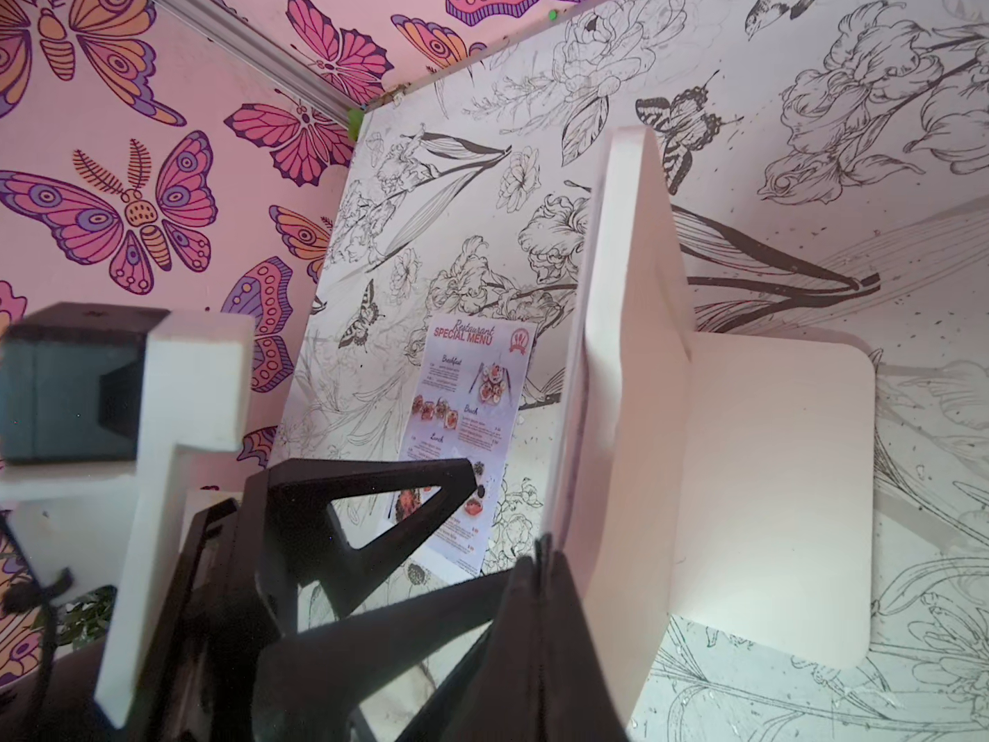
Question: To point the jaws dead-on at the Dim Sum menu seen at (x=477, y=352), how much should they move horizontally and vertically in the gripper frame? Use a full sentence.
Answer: Aligning the claw with the Dim Sum menu seen at (x=477, y=352) in the gripper frame takes 0.058 metres to the left and 0.133 metres down.

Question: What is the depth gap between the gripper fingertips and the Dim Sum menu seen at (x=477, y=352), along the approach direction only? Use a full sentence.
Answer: Along where the gripper points, the separation between its tips and the Dim Sum menu seen at (x=477, y=352) is 0.312 metres.

